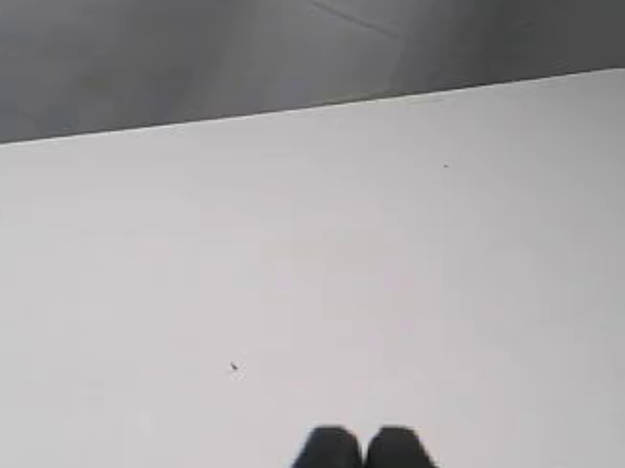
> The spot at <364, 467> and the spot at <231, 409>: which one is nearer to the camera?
That would be the spot at <364, 467>.
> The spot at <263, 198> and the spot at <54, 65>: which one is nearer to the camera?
That would be the spot at <263, 198>.
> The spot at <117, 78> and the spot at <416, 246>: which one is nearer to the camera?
That would be the spot at <416, 246>.
